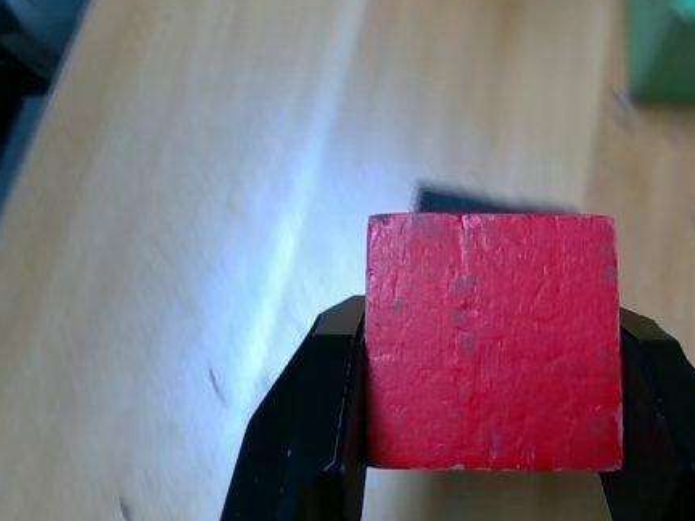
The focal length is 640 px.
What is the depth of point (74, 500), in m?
0.17
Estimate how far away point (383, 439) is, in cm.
10.3
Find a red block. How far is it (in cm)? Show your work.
Position in the image: (494, 343)
Opposite edges: (364, 342), (620, 342)
Size in the image = 620 - 364 = 256 px
Real size: about 4.2 cm
Depth = focal length * real size / size in the image = 640 * 4.2 / 256 = 10.5 cm
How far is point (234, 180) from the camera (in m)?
0.19
